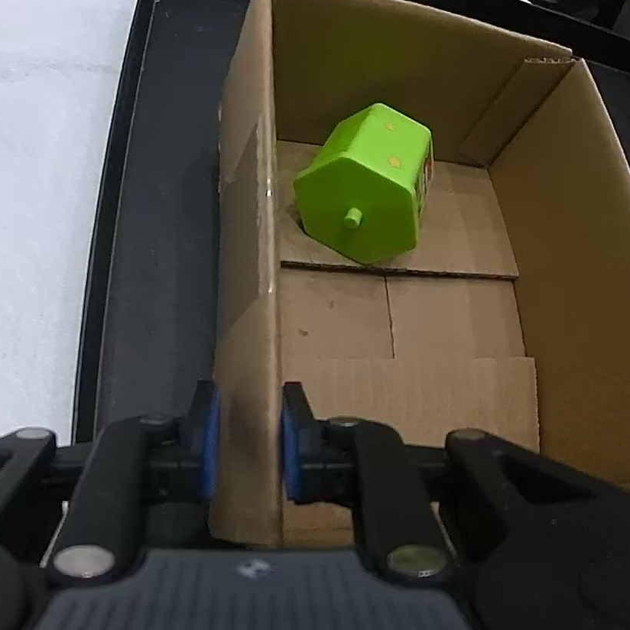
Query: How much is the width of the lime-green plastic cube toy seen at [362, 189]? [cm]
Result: 4.5 cm
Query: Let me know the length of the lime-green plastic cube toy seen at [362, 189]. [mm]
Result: 64 mm
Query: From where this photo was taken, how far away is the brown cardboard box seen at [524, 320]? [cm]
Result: 24.8 cm
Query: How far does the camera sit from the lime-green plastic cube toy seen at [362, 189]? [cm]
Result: 21.5 cm
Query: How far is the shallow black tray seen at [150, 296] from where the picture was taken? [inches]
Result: 9.3 in
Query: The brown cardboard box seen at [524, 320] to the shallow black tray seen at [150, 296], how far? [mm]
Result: 173 mm
